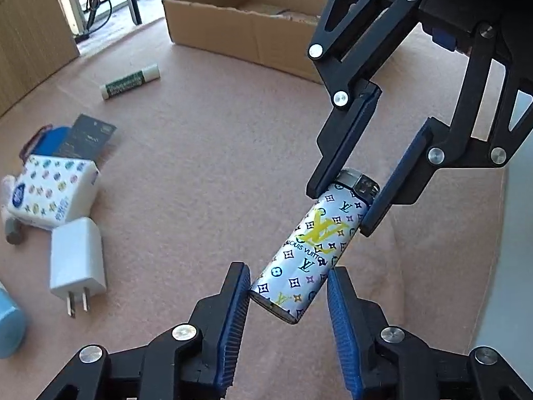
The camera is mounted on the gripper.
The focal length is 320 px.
The cardboard box seen at (254,15) is the target. Does the patterned lighter need to go farther from the camera or closer to it to reach it? Answer with one word. -> farther
When the cardboard box seen at (254,15) is moved over to the white plug charger, does it end up farther from the camera or closer to it? -> closer
Which horizontal direction in the frame leads the cardboard box seen at (254,15) to the white plug charger? -> left
If the robot picked up the patterned lighter, which horizontal direction would it need to carry it to reach the white plug charger? -> left
can you tell me if the white plug charger is down or up from the cardboard box seen at (254,15) in the picture? -> down
Which way, up or down in the image, would the cardboard box seen at (254,15) have to slide to end up at the patterned lighter? -> down
